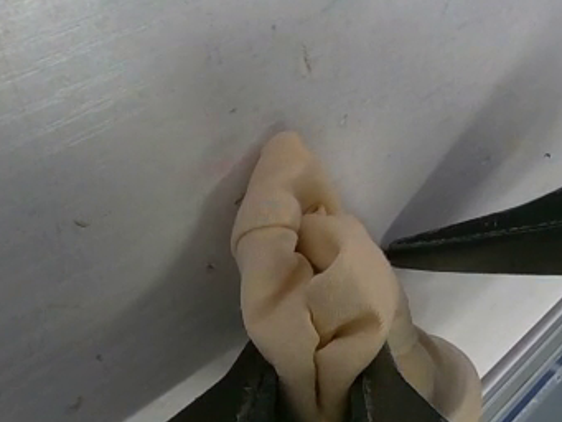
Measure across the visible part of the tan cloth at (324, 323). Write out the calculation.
True size: about 2.8 cm
Endpoints: (271, 364), (392, 272)
Size in the image = sqrt((392 - 271)^2 + (364 - 272)^2) = 152 px
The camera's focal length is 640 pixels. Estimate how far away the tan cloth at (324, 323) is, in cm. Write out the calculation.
Distance from the camera = focal length * true size / size in the image = 640 * 2.8 / 152 = 11.8 cm
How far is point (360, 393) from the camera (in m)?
0.10
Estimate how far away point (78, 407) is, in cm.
12.2
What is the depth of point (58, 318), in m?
0.11
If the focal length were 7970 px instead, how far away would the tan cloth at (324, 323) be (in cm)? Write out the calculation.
Distance from the camera = focal length * true size / size in the image = 7970 * 2.8 / 152 = 146.8 cm
